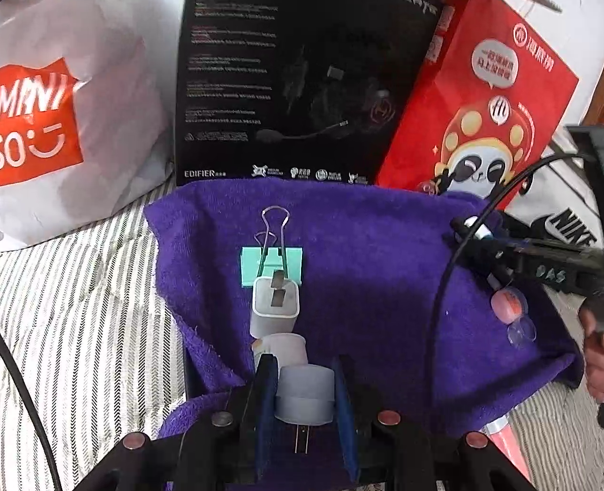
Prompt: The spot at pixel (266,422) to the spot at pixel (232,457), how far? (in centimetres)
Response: It's about 2.0 cm.

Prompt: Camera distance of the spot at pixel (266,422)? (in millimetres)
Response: It's about 75 mm away.

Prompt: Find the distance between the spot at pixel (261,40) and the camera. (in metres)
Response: Roughly 0.185 m.

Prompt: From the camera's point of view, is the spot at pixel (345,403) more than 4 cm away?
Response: yes

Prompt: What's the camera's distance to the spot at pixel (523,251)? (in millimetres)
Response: It's 147 mm away.

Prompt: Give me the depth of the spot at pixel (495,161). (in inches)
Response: About 11.4 in.

